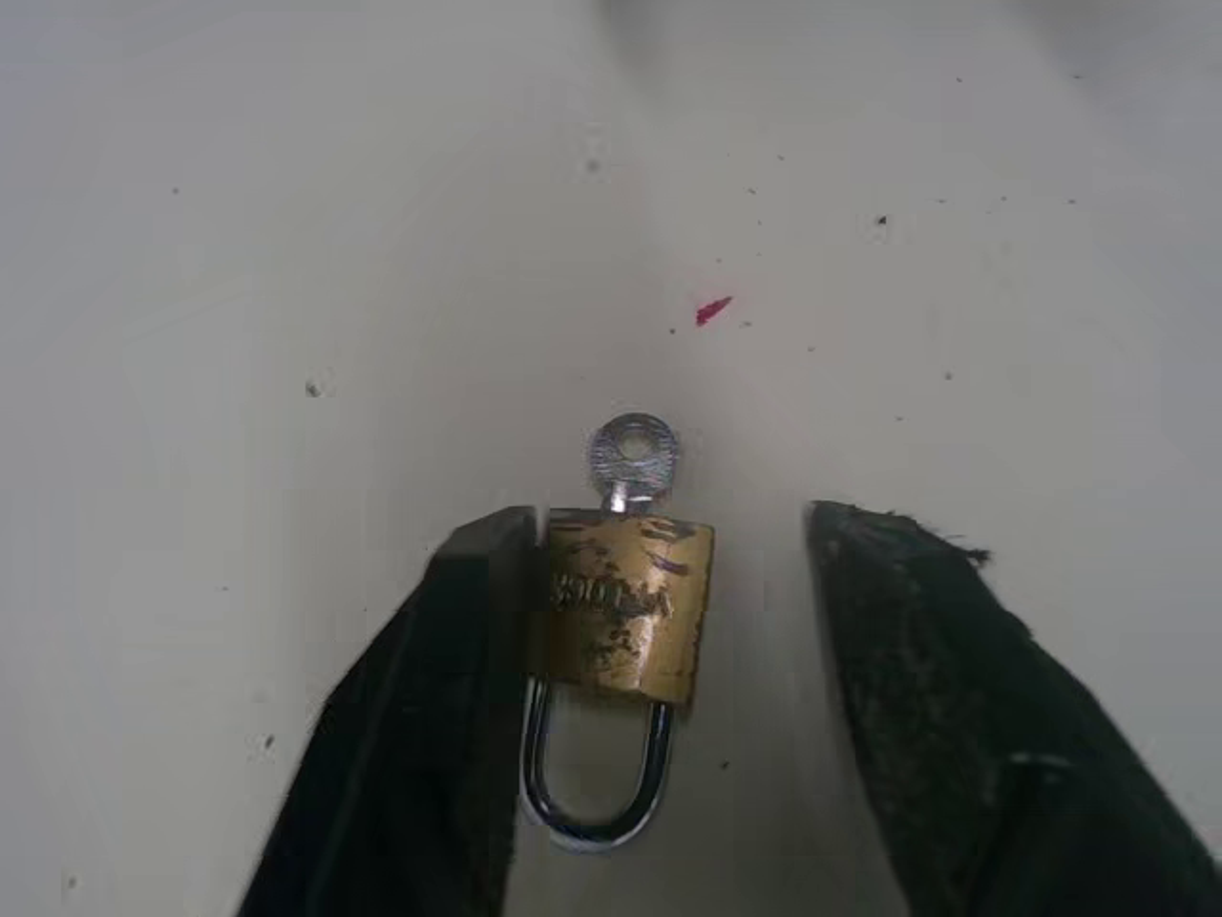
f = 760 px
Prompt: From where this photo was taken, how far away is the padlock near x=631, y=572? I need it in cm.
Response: approximately 9.3 centimetres

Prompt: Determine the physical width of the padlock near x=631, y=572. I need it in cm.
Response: approximately 2.0 centimetres

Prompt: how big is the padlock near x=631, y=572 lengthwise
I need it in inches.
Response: approximately 2.3 inches

